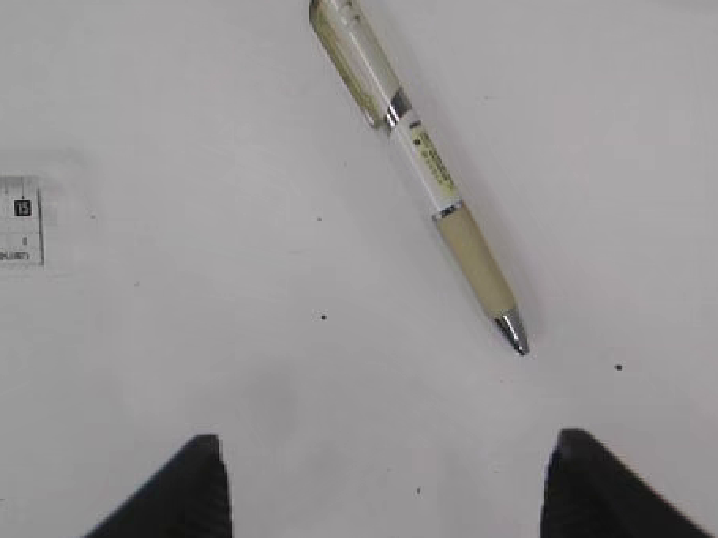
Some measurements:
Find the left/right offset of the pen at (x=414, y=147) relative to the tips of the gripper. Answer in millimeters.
13 millimeters to the right.
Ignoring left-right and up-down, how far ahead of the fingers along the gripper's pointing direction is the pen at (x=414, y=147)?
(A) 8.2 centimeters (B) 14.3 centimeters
(B)
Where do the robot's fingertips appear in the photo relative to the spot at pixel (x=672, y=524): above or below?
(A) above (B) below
(A)
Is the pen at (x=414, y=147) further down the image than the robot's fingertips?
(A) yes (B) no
(B)
